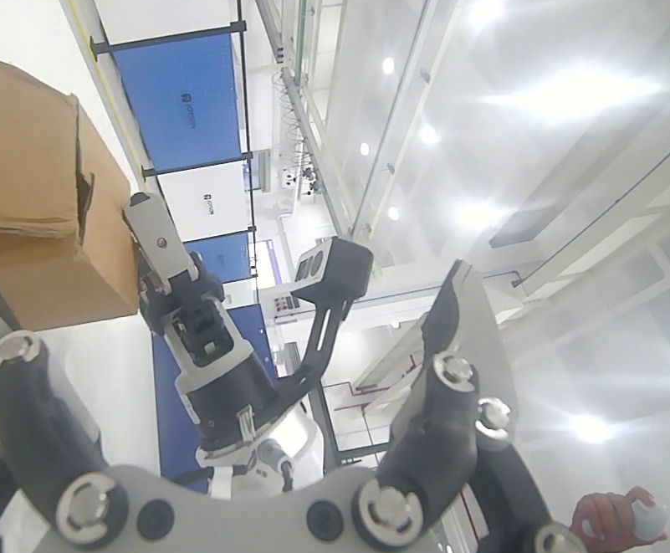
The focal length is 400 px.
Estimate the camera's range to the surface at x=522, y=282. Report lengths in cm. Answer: 648 cm
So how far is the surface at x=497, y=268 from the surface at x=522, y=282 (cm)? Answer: 39 cm
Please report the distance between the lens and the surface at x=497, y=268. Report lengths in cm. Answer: 666 cm
